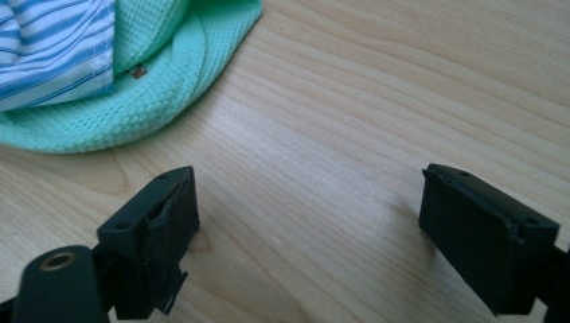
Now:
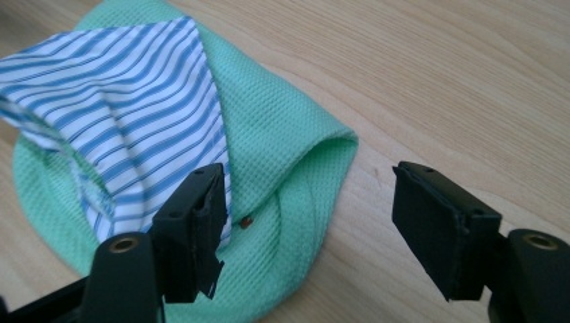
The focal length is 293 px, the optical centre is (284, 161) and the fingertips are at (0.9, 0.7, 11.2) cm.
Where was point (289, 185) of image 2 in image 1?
[183, 31]
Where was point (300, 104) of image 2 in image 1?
out of view
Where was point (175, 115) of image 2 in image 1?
out of view
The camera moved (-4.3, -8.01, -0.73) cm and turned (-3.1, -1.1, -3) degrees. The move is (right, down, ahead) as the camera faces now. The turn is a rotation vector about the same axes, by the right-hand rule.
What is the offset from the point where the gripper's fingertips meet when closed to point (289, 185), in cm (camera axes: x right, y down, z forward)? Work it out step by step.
Match in image 1: (183, 31)
Lens distortion: small
With the camera's turn undone = (183, 31) rotated by (3.1, 1.1, 3) degrees = (194, 7)
Shift in y = 7 - 185 = -178 px
Pixels from centre = 7 - 161 = -154 px
Depth = (focal length · move down - pixels from centre · move ahead) / shift = (293 · (-8.01) - (-154) · (-0.73)) / (-178) = (-2346.93 - 112.42) / (-178) = -2459.35 / (-178) = 13.8 cm
Right of the camera = (x - centre x) · depth / focal length = (289 - 284) · 13.8 / 293 = 0.2 cm
Down from the camera = (y - centre y) · depth / focal length = (185 - 161) · 13.8 / 293 = 1.1 cm
Offset = (right, down, depth) - fingertips = (0.2, 1.1, 13.8) - (0.9, 0.7, 11.2) = (-0.7, 0.4, 2.6) cm
Between the fingers? no
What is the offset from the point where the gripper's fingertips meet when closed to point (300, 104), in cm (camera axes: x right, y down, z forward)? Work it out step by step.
Match in image 1: out of view, so can't triangulate
Depth by eye ≈ 14.5 cm
Right of the camera = (x - centre x) · depth / focal length = (300 - 284) · 14.5 / 293 = 0.8 cm
Down from the camera = (y - centre y) · depth / focal length = (104 - 161) · 14.5 / 293 = -2.8 cm
Offset = (right, down, depth) - fingertips = (0.8, -2.8, 14.5) - (0.9, 0.7, 11.2) = (-0.1, -3.5, 3.3) cm
Between the fingers? no
